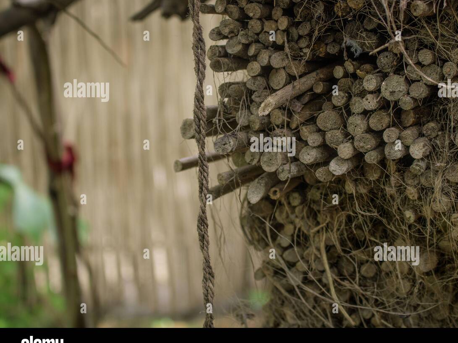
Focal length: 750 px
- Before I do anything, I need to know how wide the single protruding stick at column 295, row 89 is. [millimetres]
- 21mm
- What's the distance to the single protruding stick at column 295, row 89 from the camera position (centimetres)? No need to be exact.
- 113cm
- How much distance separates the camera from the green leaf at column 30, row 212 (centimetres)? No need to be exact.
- 193cm
